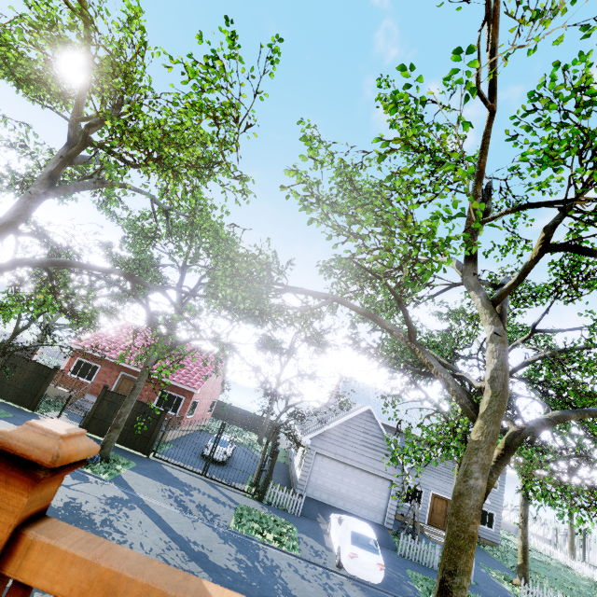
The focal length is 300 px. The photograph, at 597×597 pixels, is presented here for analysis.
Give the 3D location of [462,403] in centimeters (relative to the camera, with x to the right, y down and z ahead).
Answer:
(320, 205, 583)

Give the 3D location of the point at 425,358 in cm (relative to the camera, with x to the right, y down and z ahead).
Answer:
(284, 134, 666)

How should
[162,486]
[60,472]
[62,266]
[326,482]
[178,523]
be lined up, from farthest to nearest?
[326,482]
[162,486]
[178,523]
[62,266]
[60,472]

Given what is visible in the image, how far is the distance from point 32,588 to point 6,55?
1384cm

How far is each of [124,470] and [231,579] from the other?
7.65 meters

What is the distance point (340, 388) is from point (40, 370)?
2349 cm

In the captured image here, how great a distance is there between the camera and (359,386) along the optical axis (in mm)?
31500

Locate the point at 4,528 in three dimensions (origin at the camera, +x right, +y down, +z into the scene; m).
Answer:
(-0.53, 0.42, 0.54)

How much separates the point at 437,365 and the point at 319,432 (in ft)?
46.2

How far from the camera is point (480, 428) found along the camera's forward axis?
17.5 feet

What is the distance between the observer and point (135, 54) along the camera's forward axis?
21.2 feet

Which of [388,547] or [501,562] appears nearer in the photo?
[388,547]

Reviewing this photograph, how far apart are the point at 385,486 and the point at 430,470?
7.13 m

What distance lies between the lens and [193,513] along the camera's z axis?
40.3 feet

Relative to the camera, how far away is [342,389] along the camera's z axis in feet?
97.1

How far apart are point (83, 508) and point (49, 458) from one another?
13.2 m

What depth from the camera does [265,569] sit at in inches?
401

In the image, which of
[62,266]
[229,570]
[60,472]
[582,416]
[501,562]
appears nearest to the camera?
[60,472]

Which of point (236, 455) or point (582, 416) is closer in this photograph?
point (582, 416)

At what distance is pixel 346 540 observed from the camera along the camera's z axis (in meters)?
12.3

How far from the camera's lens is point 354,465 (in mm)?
18391

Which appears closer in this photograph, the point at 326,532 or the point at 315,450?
the point at 326,532

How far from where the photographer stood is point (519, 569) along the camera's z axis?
17.3m
